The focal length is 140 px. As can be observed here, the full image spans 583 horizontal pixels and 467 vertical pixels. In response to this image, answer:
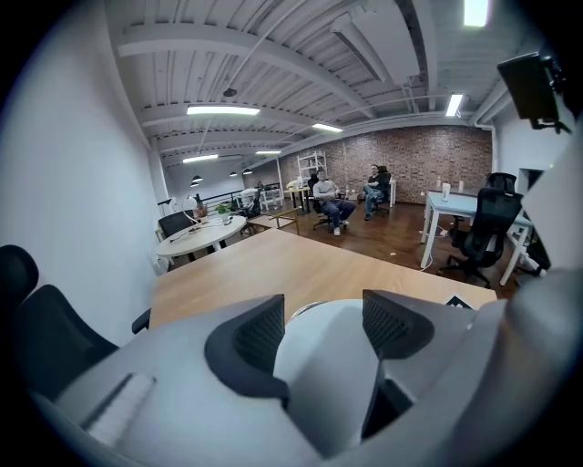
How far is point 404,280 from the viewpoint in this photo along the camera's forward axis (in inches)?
14.99

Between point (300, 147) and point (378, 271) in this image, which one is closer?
point (378, 271)

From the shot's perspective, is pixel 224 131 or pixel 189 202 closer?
pixel 189 202

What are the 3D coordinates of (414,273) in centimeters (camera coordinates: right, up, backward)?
(45.1, -16.2, -39.3)

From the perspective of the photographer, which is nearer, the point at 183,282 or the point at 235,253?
the point at 183,282

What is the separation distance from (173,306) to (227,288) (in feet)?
0.789

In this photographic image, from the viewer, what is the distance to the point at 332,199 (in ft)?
8.355

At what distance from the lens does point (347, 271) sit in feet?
1.606

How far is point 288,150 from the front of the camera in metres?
5.124

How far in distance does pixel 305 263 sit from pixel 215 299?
0.386 m

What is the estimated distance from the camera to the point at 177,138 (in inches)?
99.93

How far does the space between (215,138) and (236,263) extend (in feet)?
14.015

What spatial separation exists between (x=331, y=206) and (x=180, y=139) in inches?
163.00

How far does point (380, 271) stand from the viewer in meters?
0.451

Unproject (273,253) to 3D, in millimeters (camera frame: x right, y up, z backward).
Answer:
(-96, -124, -696)

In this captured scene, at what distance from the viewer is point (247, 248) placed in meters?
0.776

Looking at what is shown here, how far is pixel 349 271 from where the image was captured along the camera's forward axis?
0.488 metres
